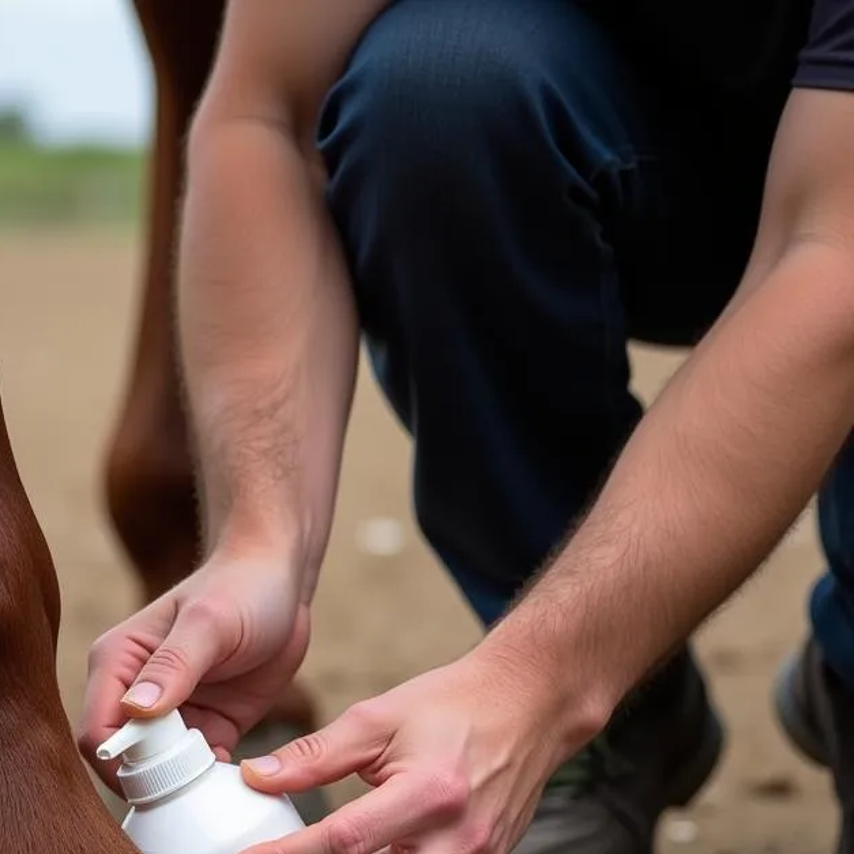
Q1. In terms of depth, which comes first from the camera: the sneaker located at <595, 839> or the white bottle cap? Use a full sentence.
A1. Of the two, the sneaker located at <595, 839> and the white bottle cap, the one nearest the camera is the white bottle cap.

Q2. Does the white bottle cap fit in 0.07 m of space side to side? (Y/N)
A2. Y.

